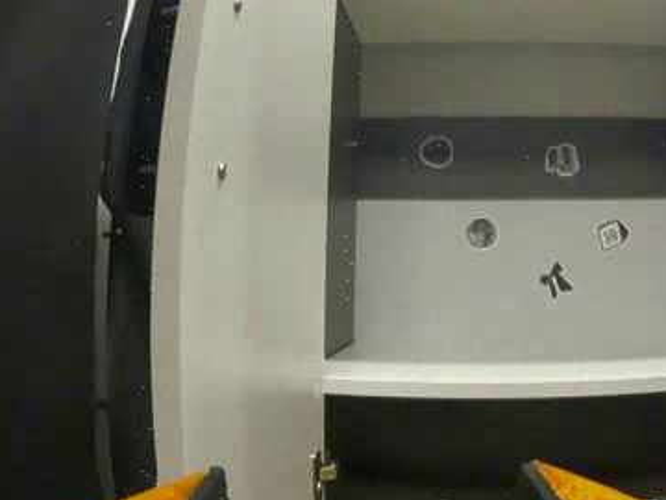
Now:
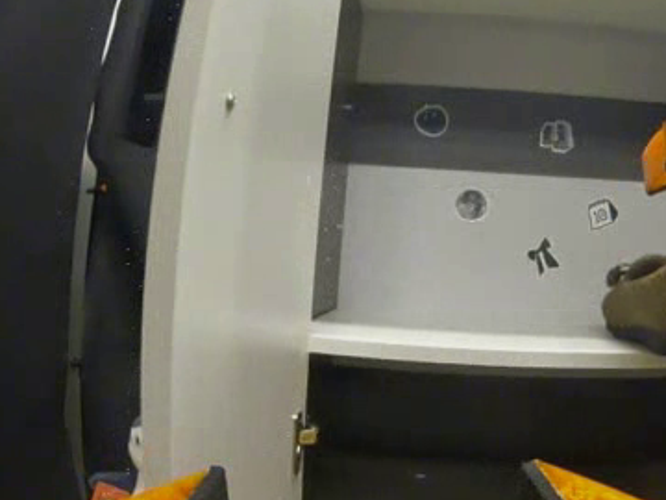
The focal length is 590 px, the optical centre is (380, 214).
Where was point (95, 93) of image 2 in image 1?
[104, 137]
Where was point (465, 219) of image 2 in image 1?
[475, 248]
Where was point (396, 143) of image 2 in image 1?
[403, 176]
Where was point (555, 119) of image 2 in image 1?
[560, 142]
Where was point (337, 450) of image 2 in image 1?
[358, 483]
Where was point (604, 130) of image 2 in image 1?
[609, 150]
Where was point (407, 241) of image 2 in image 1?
[419, 274]
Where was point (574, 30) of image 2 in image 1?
[572, 51]
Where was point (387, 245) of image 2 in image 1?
[399, 279]
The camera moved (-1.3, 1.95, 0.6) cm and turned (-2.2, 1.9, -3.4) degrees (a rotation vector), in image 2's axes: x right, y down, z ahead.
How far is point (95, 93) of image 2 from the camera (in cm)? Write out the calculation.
In image 1: (104, 137)
Lens distortion: too large to triangulate
Depth ~ 108.0 cm
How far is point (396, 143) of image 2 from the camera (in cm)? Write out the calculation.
In image 1: (403, 176)
Lens distortion: too large to triangulate
Depth ~ 77.1 cm
